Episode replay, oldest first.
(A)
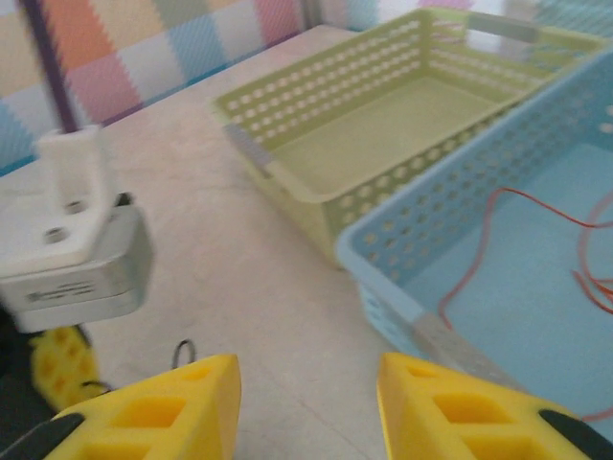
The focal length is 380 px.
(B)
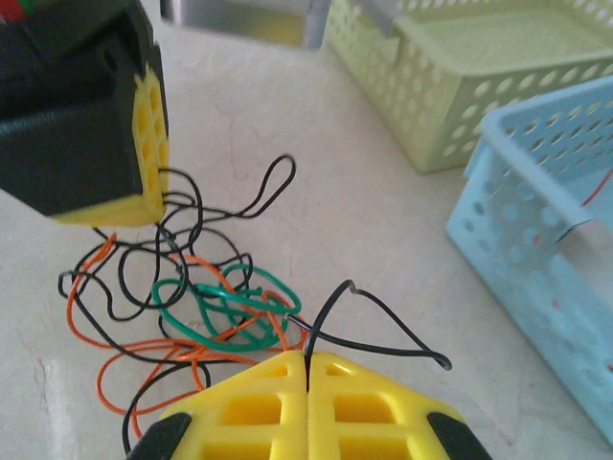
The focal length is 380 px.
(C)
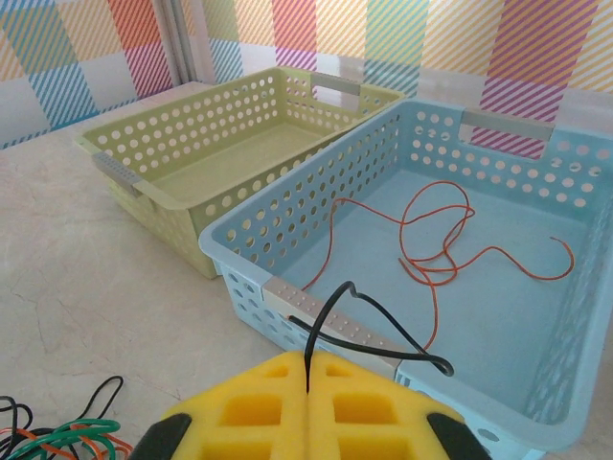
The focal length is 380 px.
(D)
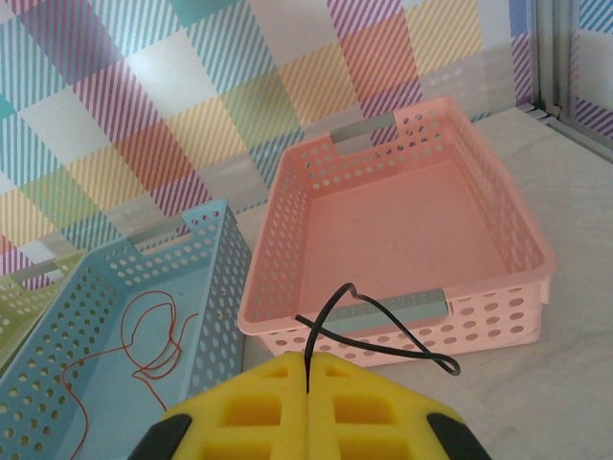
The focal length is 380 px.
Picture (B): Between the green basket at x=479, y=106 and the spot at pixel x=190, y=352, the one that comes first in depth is the spot at pixel x=190, y=352.
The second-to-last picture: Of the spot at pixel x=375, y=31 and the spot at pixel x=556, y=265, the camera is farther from the spot at pixel x=375, y=31.
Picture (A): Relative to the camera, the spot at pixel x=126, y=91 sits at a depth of 62.4 centimeters.
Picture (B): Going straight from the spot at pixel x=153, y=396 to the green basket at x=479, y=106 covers 22.9 centimeters.
